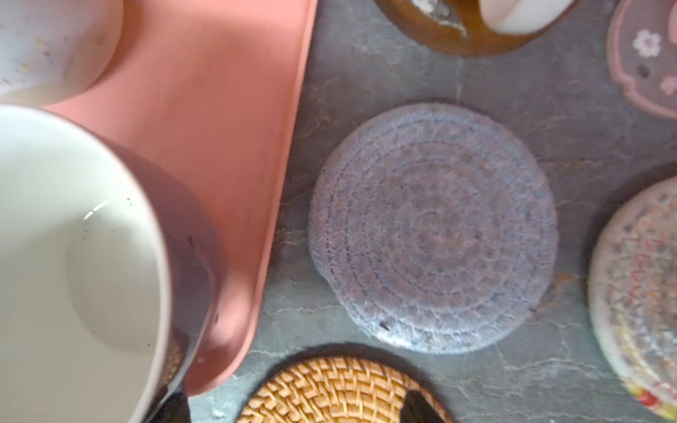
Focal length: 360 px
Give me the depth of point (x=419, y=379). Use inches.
6.7 inches.
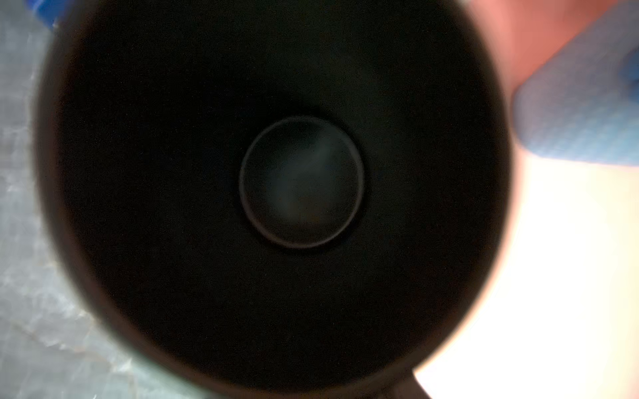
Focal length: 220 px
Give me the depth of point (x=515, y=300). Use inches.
5.4 inches.
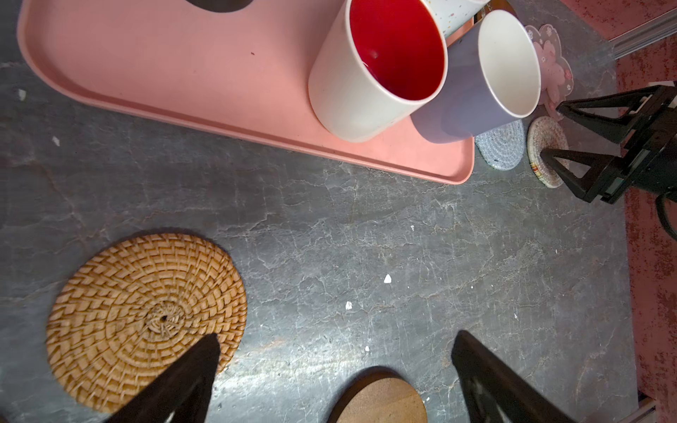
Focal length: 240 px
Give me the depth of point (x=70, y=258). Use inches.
5.8 inches.
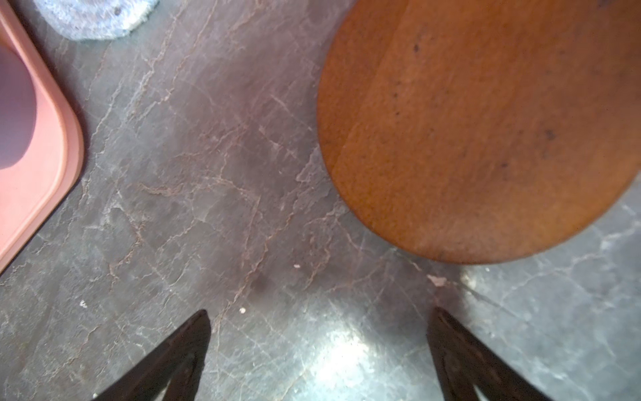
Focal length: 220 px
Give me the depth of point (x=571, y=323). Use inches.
3.4 inches.
